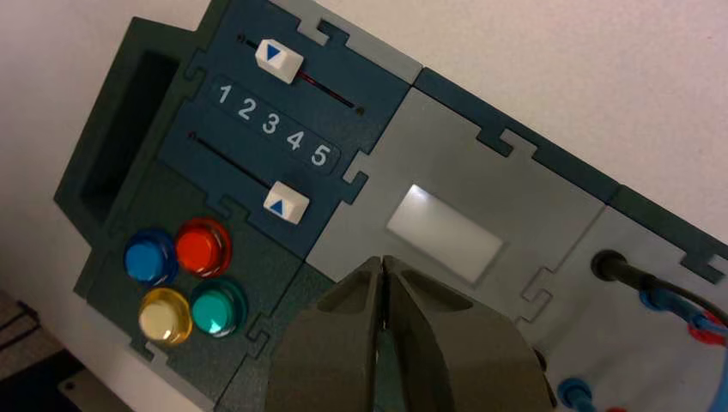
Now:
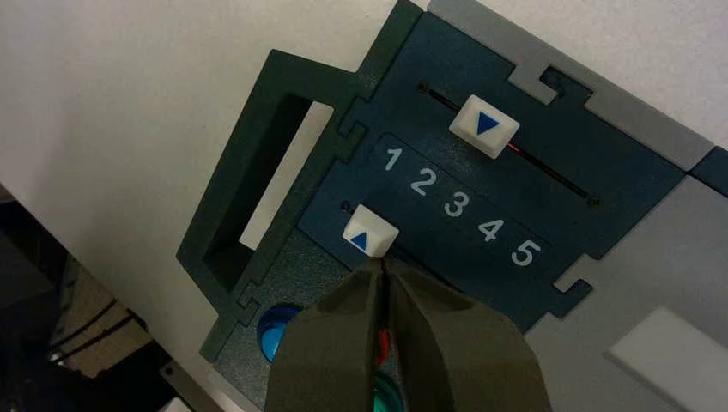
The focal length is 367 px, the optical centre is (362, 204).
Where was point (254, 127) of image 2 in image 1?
[121, 78]
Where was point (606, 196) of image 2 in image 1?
[366, 106]
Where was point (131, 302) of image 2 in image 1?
[20, 288]
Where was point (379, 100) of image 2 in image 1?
[213, 50]
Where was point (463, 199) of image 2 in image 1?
[275, 119]
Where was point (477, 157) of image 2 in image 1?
[281, 86]
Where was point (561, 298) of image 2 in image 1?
[348, 188]
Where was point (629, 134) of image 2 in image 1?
[374, 61]
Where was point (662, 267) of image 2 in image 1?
[408, 154]
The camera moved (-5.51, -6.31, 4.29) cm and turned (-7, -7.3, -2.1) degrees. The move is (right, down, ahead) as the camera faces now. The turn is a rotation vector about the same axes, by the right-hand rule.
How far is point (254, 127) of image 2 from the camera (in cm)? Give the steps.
In image 1: (121, 78)
Lens distortion: small
With the camera's turn undone = (121, 78) rotated by (7, 7.3, 2.1) degrees = (178, 29)
Disparity in y = 29 - 127 = -98 px
Pixels from centre = 29 - 204 = -175 px
Depth = (focal length * move down - pixels from centre * move ahead) / disparity = (367 * (-6.31) - (-175) * 4.29) / (-98) = (-2315.77 - (-750.75)) / (-98) = -1565.02 / (-98) = 16.0 cm
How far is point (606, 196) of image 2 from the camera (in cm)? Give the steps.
In image 1: (366, 106)
Lens distortion: small
With the camera's turn undone = (366, 106) rotated by (7, 7.3, 2.1) degrees = (419, 56)
Disparity in x = 419 - 606 = -187 px
Pixels from centre = 419 - 362 = 57 px
Depth = (focal length * move right - pixels from centre * move ahead) / disparity = (367 * (-5.51) - 57 * 4.29) / (-187) = (-2022.17 - 244.53) / (-187) = -2266.7 / (-187) = 12.1 cm
